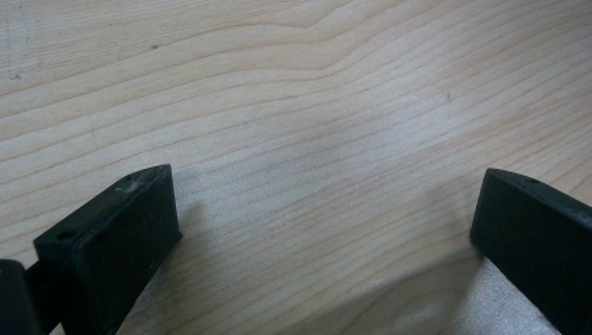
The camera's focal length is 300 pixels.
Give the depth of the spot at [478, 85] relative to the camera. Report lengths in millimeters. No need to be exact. About 122 mm.
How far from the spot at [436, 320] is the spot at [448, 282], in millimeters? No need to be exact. About 12 mm.
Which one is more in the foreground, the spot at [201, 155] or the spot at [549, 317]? The spot at [549, 317].
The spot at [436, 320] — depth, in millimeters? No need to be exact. About 86 mm.
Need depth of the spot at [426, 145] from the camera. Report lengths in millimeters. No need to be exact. About 110 mm.
